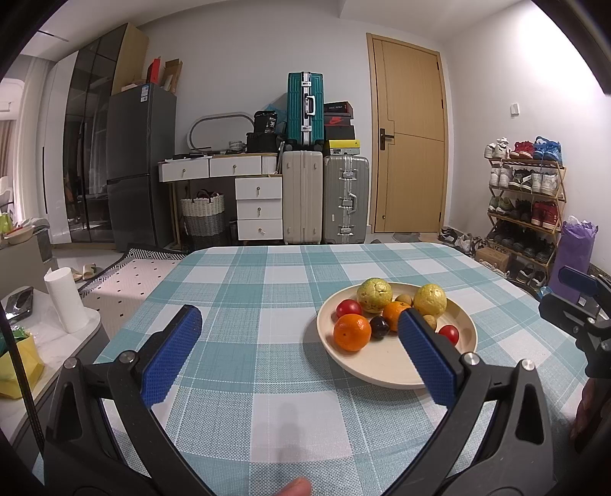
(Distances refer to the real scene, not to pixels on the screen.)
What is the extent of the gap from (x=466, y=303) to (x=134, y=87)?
276.9 centimetres

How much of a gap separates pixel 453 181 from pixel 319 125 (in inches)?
75.57

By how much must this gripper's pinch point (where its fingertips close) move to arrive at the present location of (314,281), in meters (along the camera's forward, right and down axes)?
(0.332, 0.030, 0.047)

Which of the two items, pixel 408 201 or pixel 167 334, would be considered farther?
pixel 408 201

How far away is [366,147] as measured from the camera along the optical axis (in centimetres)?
221.4

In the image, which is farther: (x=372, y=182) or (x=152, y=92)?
(x=372, y=182)

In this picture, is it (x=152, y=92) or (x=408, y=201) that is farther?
(x=408, y=201)

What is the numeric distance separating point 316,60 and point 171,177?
1857 mm

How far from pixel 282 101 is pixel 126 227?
201.2 cm

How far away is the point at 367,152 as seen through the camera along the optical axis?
2.233 meters

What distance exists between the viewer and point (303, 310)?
363 millimetres

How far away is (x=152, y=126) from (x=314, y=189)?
159.4 centimetres

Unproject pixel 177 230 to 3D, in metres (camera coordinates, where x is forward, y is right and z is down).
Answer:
(2.003, -1.155, -0.086)

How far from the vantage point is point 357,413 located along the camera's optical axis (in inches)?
7.03

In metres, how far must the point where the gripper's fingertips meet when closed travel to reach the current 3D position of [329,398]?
0.150

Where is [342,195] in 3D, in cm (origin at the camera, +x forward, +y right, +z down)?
(177.9, 33.0, -34.0)

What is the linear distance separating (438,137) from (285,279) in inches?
109.40

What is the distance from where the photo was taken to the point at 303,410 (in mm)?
186

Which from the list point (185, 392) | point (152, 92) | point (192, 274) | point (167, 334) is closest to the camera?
point (167, 334)

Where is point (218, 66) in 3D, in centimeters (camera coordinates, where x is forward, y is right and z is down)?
(192.5, -88.2, -188.5)

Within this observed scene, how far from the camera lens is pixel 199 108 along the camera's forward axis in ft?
6.762

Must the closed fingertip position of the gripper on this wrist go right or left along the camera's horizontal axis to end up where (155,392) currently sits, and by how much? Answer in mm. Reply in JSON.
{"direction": "left", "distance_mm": 52}

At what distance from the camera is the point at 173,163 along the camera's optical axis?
5.810 feet

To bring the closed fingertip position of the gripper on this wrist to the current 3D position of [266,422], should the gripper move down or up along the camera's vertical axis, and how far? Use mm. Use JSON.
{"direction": "down", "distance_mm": 137}

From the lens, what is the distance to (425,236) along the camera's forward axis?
2.484m

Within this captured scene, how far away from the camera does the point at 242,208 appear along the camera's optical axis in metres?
1.872

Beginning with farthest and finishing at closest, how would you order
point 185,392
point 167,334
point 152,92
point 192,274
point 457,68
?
point 457,68 → point 152,92 → point 192,274 → point 185,392 → point 167,334
